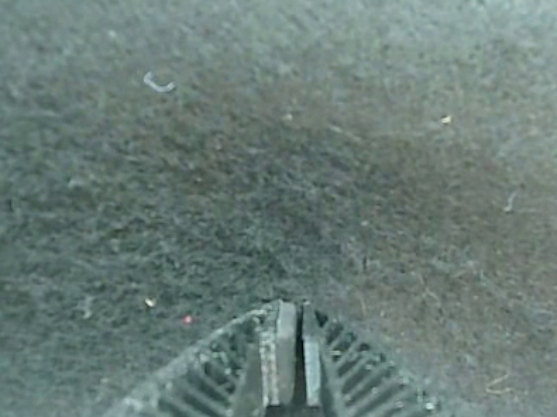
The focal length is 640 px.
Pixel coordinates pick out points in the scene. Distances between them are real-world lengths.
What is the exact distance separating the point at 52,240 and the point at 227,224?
0.114ft

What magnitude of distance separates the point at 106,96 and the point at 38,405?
0.06 m

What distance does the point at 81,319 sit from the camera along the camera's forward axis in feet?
0.43

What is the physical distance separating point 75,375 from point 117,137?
4.9 cm

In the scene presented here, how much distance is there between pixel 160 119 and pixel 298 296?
4.6 centimetres

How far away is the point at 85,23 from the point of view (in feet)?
0.41

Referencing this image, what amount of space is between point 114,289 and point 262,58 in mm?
55

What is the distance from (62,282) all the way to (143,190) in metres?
0.02

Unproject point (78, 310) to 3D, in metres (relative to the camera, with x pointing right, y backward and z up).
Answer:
(-0.040, -0.132, -0.021)

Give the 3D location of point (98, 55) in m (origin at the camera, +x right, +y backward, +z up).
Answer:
(-0.035, -0.128, 0.030)

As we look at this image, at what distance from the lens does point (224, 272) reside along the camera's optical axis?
13.4cm

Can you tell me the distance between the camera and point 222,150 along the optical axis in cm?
13.1

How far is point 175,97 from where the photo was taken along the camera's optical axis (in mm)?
129

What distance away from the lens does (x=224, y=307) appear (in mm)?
134

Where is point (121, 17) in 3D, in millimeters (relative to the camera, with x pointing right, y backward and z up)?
(-30, -127, 37)

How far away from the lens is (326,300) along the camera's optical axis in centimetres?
13.6

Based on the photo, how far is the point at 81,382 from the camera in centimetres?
13.3

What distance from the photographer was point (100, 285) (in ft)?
0.43
